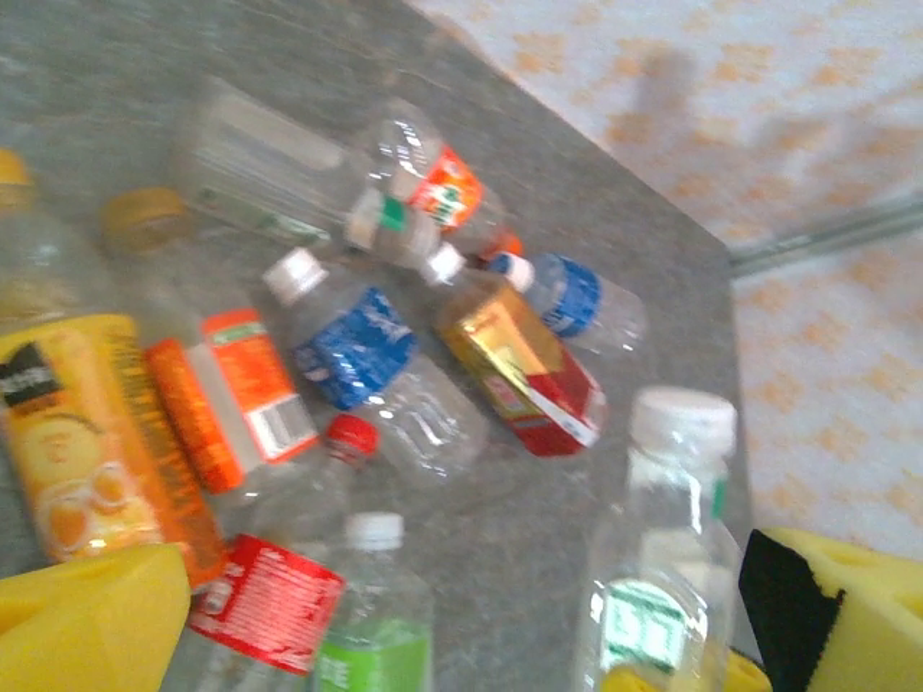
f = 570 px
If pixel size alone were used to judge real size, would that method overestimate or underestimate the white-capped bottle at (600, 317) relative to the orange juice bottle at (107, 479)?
underestimate
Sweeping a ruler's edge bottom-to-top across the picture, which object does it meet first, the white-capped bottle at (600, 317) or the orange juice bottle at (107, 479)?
the orange juice bottle
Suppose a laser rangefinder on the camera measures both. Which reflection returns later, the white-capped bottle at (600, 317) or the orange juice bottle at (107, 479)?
the white-capped bottle
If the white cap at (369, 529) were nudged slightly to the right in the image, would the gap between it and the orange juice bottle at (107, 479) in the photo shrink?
no
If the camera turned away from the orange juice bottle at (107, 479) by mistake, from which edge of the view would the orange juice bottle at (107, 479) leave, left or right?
left
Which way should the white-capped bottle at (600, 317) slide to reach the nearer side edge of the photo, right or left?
right
